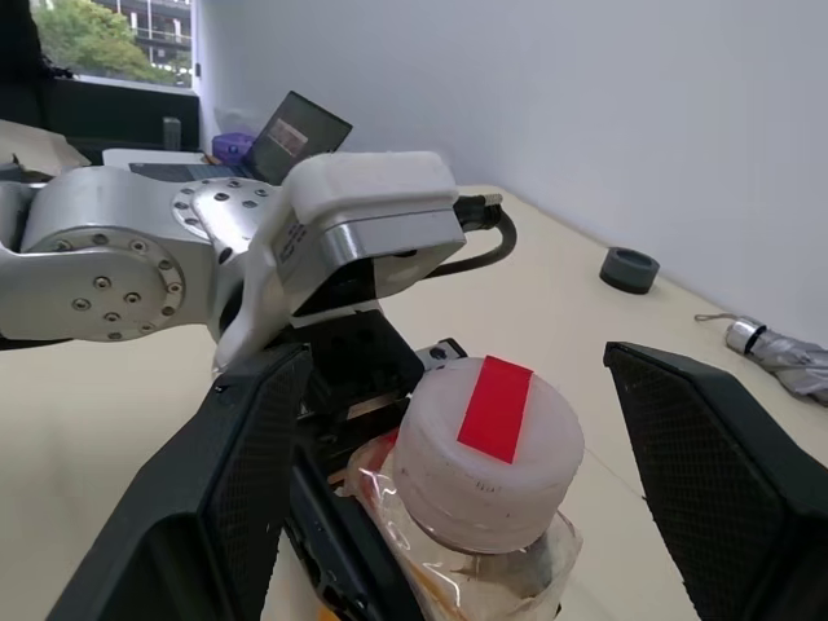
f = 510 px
Is the single red-and-white cap small enough across to fit a 0.025 m opening? Return a boolean. False
how far away is the single red-and-white cap from the camera in this shot
Report lengths in m. Answer in a sentence. It's roughly 0.103 m from the lens.
